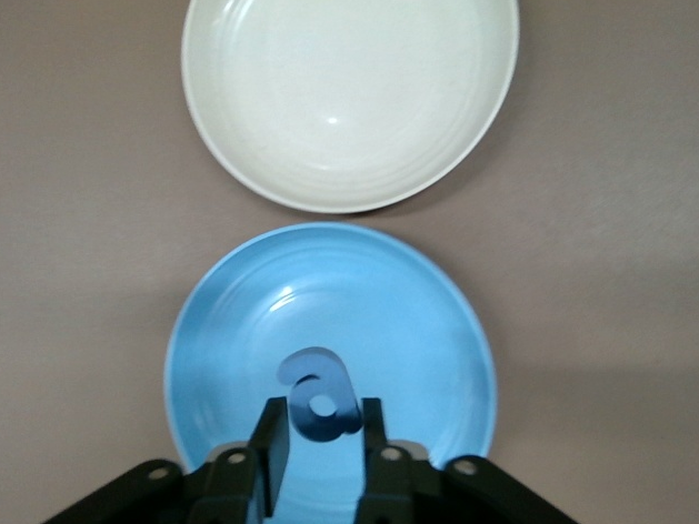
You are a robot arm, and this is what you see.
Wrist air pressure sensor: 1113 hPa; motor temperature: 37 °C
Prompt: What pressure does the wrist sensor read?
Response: 1113 hPa

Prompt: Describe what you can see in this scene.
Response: Two round dishes, one white and one blue, sit on a plain greyish-brown surface. A black two-fingered gripper reaches in from the bottom over the blue dish, with a small blue piece shaped like a letter "a" at its fingertips.

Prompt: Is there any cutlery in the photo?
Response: No, there isn't any.

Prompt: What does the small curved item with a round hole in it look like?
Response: A lowercase letter "a"

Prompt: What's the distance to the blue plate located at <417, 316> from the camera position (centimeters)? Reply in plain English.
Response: Estimated at 26.1 centimetres.

